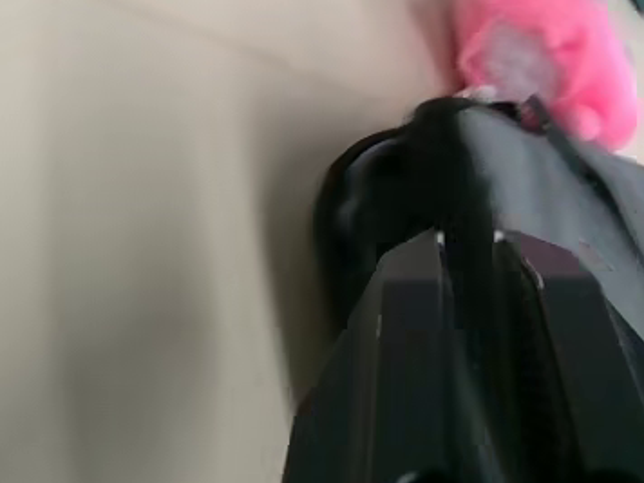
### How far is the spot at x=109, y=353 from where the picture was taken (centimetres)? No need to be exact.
Estimated at 11 centimetres.

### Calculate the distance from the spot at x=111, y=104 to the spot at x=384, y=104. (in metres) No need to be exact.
Around 0.09 metres.

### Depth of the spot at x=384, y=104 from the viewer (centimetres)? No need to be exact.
About 20 centimetres.

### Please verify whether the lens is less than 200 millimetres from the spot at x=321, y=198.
Yep.

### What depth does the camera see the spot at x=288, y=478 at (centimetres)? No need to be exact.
Approximately 7 centimetres.

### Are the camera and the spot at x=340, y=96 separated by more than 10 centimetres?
Yep.

